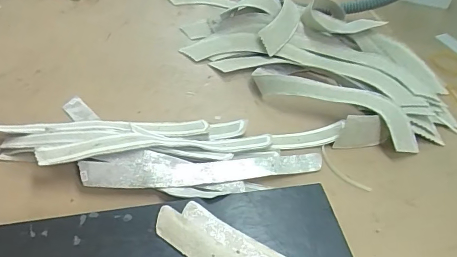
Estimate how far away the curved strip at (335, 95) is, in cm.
36.1
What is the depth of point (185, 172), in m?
0.30
